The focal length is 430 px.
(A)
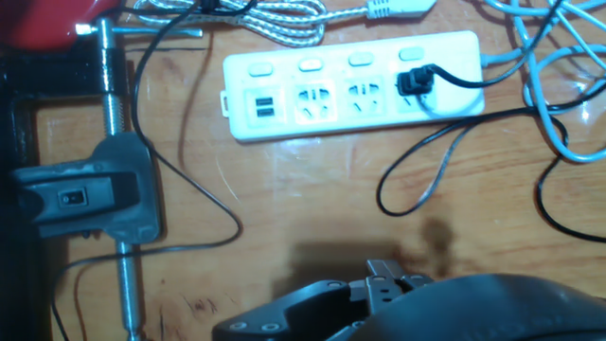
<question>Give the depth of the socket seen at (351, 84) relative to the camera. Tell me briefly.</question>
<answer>It's roughly 35.6 cm from the lens.</answer>
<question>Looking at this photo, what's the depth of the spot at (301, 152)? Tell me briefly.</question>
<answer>It's roughly 38.7 cm from the lens.</answer>
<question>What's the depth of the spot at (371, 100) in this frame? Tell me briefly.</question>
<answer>Close to 35.7 cm.</answer>
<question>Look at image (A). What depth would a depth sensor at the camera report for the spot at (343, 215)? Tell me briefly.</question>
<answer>The camera is 38.8 cm from the spot at (343, 215).</answer>
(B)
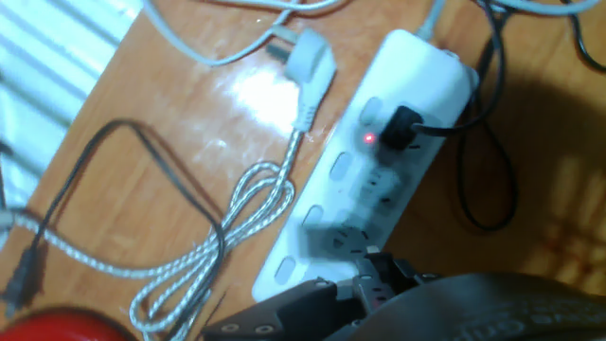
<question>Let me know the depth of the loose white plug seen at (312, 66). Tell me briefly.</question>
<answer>The loose white plug seen at (312, 66) sits about 28.8 cm away.</answer>
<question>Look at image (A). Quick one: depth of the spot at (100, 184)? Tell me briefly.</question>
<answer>That's 34.3 cm.</answer>
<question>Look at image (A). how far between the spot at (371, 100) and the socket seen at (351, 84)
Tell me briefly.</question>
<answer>Somewhere around 2.1 cm.</answer>
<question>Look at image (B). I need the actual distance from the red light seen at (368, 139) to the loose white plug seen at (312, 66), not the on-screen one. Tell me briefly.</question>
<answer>About 6.2 cm.</answer>
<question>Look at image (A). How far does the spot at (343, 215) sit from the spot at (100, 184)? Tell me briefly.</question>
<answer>20.4 cm or so.</answer>
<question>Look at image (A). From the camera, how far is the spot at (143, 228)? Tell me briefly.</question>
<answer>Depth: 35.8 cm.</answer>
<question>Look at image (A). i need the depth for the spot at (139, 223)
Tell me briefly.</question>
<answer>Roughly 35.6 cm.</answer>
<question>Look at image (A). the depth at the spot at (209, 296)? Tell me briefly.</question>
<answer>38.9 cm.</answer>
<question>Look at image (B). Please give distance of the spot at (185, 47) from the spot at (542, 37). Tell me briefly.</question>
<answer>It's about 26.1 cm.</answer>
